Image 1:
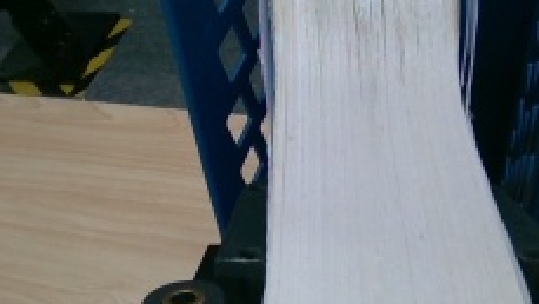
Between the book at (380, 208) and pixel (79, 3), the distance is 73.5 inches.
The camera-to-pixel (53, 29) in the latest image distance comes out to 60.9 inches.
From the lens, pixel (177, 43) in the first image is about 4.8 inches away.
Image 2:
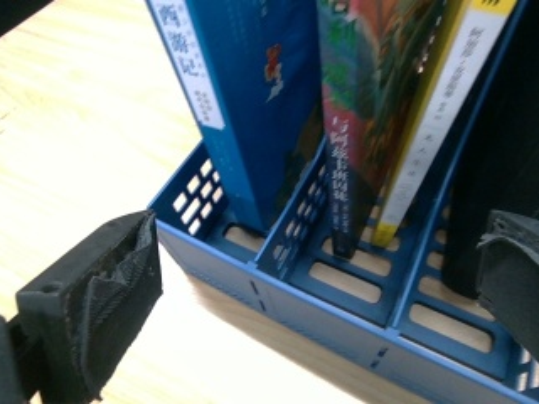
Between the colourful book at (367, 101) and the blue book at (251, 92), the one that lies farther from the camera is the blue book.
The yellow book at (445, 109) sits 6.5 inches from the camera.
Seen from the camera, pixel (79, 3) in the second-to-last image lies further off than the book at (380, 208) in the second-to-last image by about 66.5 inches.
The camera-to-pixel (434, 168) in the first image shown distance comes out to 3.3 inches.
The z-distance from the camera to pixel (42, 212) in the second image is 14.3 inches.
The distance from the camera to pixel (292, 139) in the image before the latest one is 3.6 inches.
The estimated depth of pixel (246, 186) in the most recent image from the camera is 10.3 inches.
